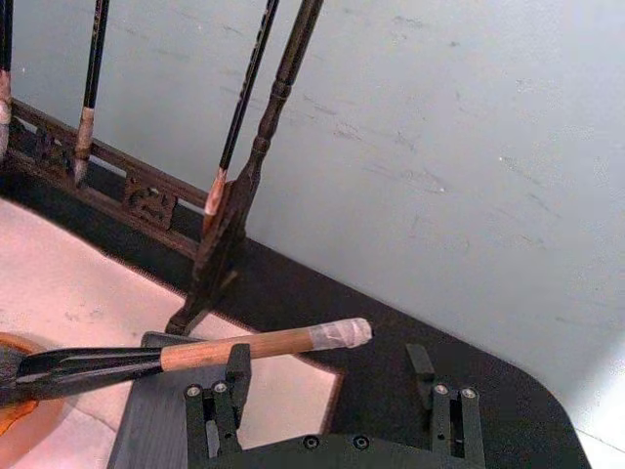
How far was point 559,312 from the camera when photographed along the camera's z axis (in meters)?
0.421

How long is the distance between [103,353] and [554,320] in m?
0.444

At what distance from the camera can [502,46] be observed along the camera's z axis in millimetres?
350

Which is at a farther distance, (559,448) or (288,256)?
(288,256)

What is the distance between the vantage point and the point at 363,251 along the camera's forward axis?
0.459 metres

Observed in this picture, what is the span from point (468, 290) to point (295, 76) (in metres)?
0.316

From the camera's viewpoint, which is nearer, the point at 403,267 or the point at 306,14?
the point at 306,14

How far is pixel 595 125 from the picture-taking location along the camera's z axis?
0.352 metres

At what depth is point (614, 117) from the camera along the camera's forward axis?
346 mm

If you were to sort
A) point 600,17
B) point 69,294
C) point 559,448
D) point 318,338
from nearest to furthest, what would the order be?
1. point 318,338
2. point 69,294
3. point 600,17
4. point 559,448

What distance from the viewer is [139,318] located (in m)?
0.309

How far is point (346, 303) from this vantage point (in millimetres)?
438

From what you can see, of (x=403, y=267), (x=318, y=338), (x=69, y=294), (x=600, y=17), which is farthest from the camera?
(x=403, y=267)

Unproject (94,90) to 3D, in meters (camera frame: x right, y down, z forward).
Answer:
(-0.163, -0.109, 0.286)

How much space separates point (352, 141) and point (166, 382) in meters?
0.300

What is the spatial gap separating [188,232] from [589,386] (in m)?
0.501

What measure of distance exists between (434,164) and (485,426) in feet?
0.837

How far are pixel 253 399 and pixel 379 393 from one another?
0.117 metres

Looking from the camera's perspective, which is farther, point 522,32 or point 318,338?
point 522,32

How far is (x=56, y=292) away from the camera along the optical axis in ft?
0.982

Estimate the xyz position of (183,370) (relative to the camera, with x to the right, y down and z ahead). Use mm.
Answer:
(-77, 82, 232)

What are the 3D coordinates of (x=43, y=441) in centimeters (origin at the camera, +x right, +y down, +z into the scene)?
(-15.1, 11.7, 21.6)

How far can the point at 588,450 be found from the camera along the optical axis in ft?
1.500
